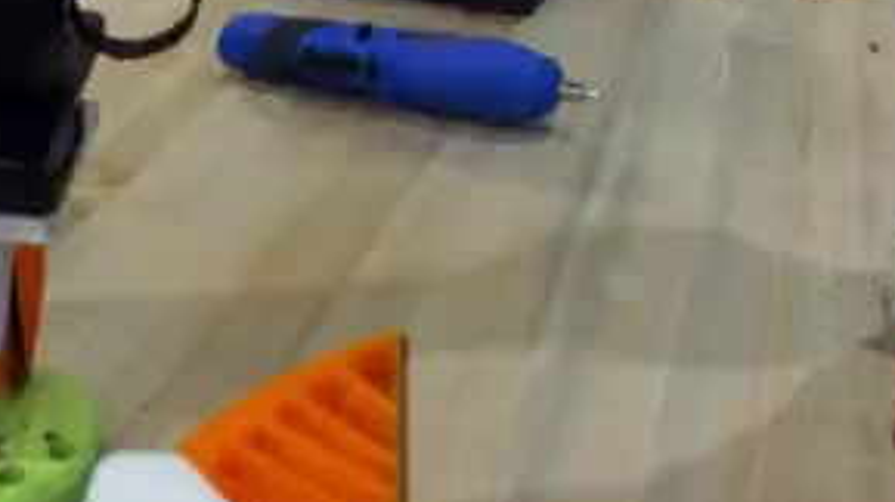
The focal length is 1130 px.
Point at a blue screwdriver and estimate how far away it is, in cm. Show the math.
Location: (441, 75)
Edges: (218, 43), (595, 94)
Size in pixels = sqrt((595 - 218)^2 + (94 - 43)^2) = 380 px
Real size ≈ 22.7 cm
Depth = focal length * real size / size in pixels = 1130 * 22.7 / 380 = 67.5 cm
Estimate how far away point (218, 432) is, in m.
0.165
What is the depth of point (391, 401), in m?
0.172
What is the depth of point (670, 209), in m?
0.578
